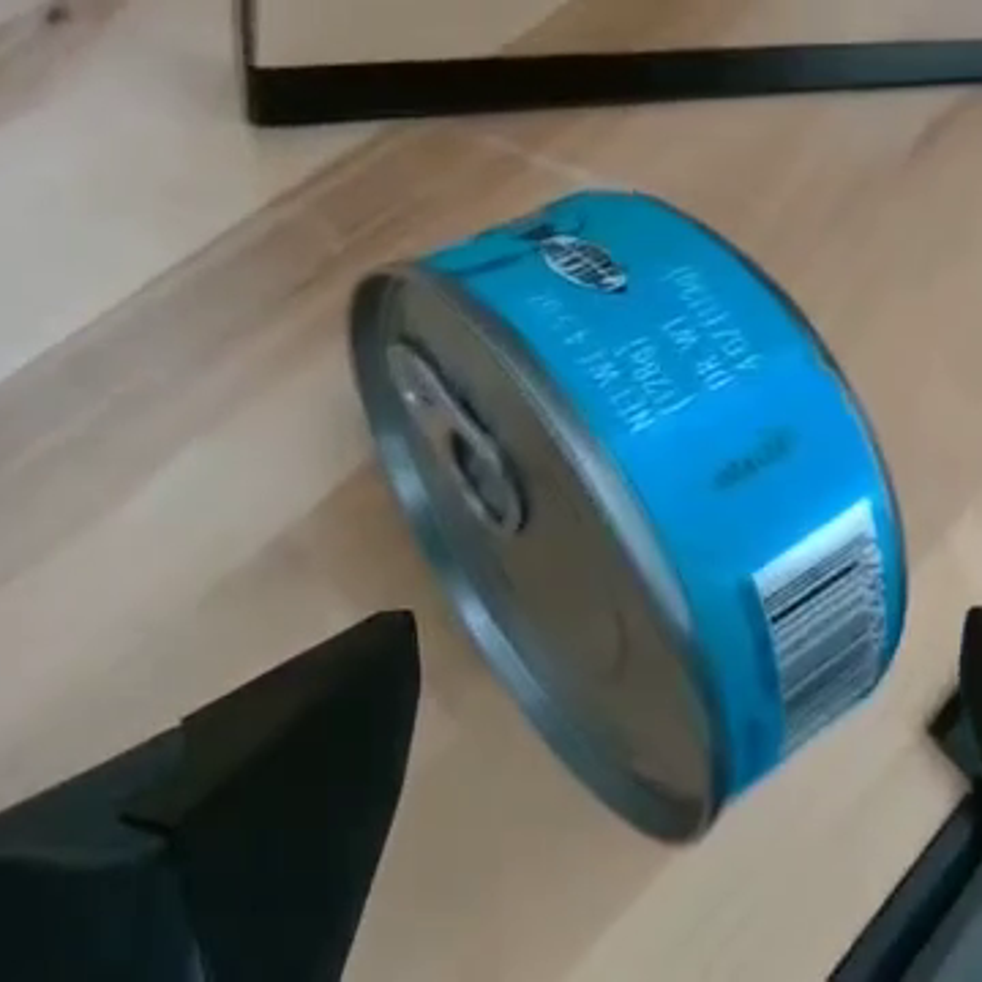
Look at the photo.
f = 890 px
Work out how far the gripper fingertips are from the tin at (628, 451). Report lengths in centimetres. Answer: 3.3 cm.
